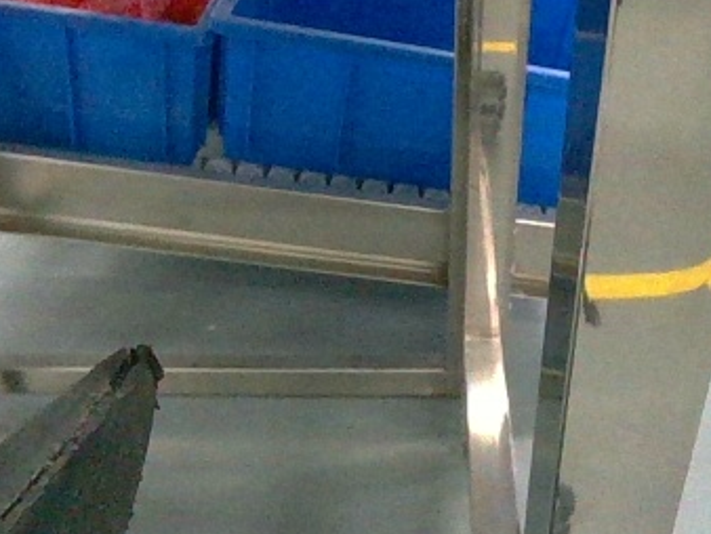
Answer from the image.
Right now, the steel post at column 672, row 38 is 9.2 cm from the gripper tips.
